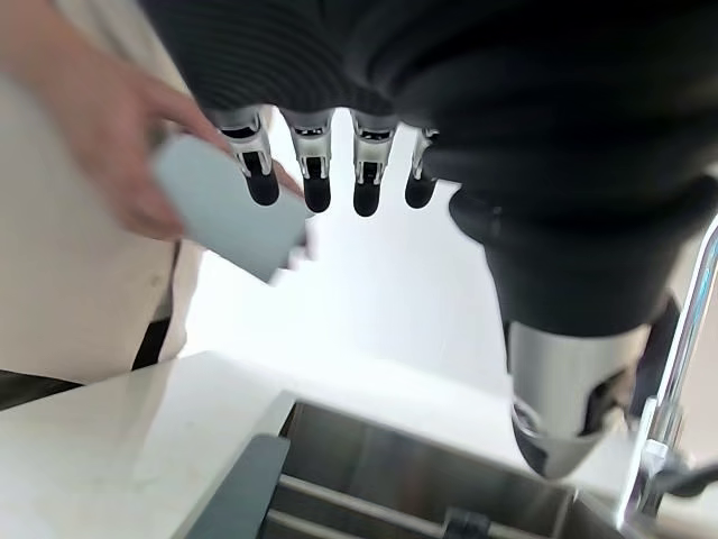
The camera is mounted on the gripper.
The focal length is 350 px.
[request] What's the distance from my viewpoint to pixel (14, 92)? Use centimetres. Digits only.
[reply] 23
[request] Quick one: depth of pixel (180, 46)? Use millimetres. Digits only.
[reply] 67
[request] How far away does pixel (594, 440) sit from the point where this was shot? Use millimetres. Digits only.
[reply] 71
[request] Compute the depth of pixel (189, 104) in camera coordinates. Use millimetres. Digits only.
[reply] 237
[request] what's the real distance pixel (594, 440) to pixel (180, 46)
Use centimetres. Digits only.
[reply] 11
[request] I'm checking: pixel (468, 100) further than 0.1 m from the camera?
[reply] no
